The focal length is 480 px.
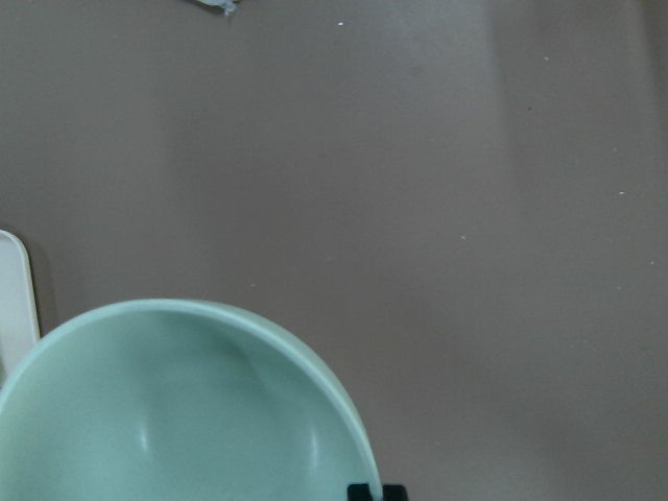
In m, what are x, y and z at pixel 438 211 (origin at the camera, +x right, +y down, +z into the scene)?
(0.092, -0.034, 0.430)

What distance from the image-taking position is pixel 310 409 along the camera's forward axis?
0.681 ft

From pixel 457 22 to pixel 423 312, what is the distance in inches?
10.09

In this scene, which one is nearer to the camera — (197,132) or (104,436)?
(104,436)

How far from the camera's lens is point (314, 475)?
0.664 feet

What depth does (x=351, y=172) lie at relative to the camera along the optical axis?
0.44m

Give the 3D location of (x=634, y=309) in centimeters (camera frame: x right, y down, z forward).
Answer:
(25.3, 5.1, 40.8)

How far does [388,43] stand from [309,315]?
0.844 feet

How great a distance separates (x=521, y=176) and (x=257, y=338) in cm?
30.2

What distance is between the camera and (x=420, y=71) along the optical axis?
42.6cm

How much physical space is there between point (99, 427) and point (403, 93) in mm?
351

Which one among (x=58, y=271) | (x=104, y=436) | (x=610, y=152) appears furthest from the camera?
(x=58, y=271)

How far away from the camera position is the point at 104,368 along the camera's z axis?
198mm

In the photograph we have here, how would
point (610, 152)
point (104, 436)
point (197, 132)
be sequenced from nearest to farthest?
1. point (104, 436)
2. point (610, 152)
3. point (197, 132)

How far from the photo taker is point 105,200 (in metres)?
0.48

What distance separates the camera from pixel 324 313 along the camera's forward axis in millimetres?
452

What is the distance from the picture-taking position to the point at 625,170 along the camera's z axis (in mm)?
403

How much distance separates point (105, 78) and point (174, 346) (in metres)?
0.38

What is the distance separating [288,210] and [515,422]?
280 millimetres

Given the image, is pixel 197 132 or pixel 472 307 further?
pixel 197 132

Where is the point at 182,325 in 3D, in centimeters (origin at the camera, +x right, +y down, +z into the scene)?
(-6.4, 3.2, 20.2)

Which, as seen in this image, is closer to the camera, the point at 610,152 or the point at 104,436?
the point at 104,436

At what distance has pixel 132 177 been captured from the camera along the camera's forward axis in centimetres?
47.6
